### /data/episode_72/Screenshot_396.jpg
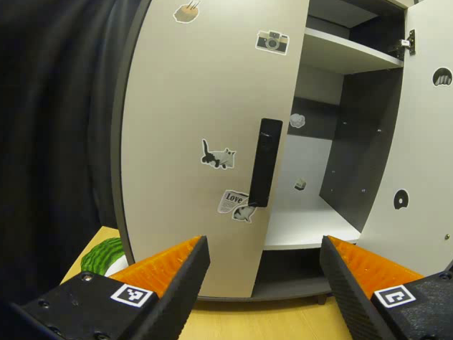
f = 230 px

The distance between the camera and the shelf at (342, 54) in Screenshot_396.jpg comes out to 14.4 inches.
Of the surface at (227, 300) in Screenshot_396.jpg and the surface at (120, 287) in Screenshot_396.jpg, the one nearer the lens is the surface at (120, 287) in Screenshot_396.jpg.
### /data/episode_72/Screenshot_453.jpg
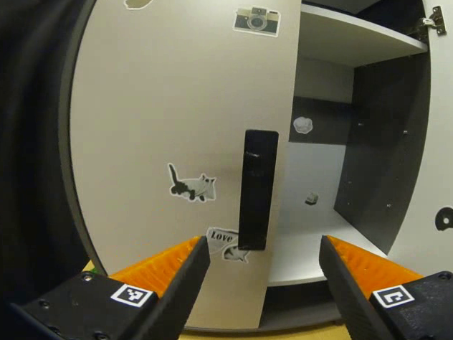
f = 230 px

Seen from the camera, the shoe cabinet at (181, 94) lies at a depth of 8.4 inches.
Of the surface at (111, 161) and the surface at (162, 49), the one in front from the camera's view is the surface at (162, 49).
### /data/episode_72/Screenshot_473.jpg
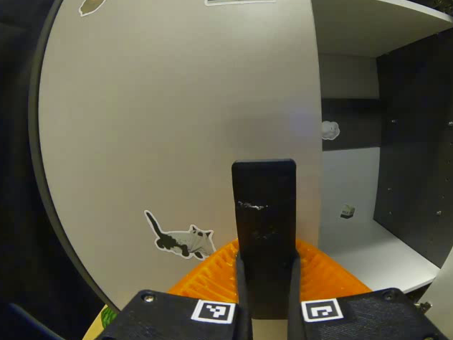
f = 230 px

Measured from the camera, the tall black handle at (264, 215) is 4.3 inches away.
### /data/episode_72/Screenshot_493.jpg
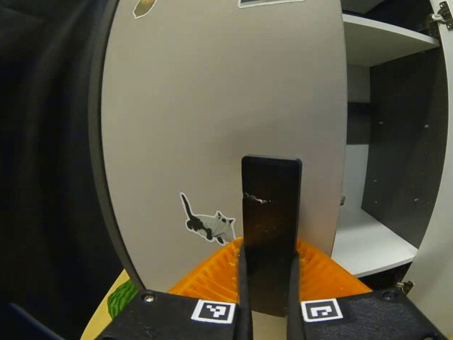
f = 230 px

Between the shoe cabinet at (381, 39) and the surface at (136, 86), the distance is 14.0 inches.
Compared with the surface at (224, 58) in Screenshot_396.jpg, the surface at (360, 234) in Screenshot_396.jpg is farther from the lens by 7.3 inches.
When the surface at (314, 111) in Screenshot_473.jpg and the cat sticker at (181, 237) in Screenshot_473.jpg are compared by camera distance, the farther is the cat sticker at (181, 237) in Screenshot_473.jpg.
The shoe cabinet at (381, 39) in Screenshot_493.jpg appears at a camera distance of 9.5 inches.
